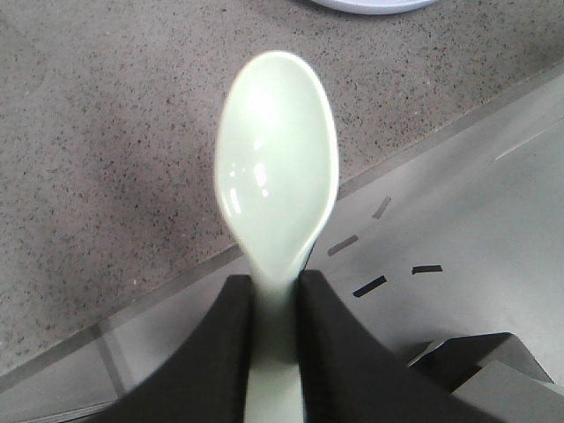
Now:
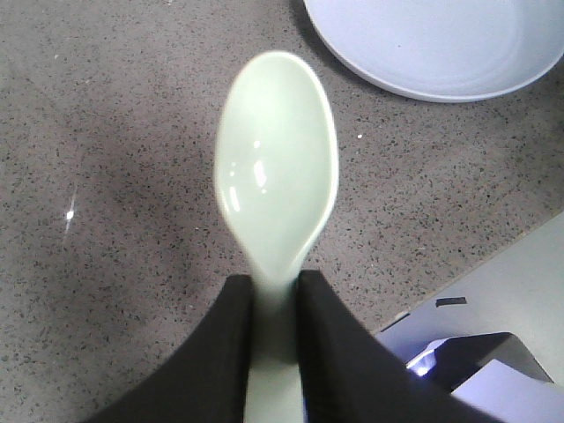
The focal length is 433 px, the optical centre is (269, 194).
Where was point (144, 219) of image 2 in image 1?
[90, 113]
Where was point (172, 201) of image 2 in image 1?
[117, 98]
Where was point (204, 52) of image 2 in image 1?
out of view
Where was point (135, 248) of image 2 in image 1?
[81, 137]
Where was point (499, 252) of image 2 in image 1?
[411, 143]
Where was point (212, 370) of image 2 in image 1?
on the gripper
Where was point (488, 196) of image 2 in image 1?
[405, 96]
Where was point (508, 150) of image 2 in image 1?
[426, 57]
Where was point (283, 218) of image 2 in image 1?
moved
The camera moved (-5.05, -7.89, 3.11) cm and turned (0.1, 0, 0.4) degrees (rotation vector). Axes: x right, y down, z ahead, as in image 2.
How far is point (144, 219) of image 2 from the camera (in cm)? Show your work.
In image 1: (90, 113)
Lens distortion: small
Without the rotation = (90, 113) rotated by (-0.1, 0, -0.4) degrees = (89, 115)
Disparity in y = 115 - 219 = -104 px
Pixels from centre = 115 - 194 = -79 px
Depth = (focal length × move down - pixels from centre × move ahead) / disparity = (433 × (-7.89) - (-79) × 3.11) / (-104) = (-3416.37 - (-245.69)) / (-104) = -3170.68 / (-104) = 30.5 cm
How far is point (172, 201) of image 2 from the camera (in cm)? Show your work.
In image 1: (117, 98)
Lens distortion: small
Without the rotation = (117, 98) rotated by (-0.1, 0, -0.4) degrees = (116, 100)
Disparity in y = 100 - 201 = -101 px
Pixels from centre = 100 - 194 = -94 px
Depth = (focal length × move down - pixels from centre × move ahead) / disparity = (433 × (-7.89) - (-94) × 3.11) / (-101) = (-3416.37 - (-292.34)) / (-101) = -3124.03 / (-101) = 30.9 cm
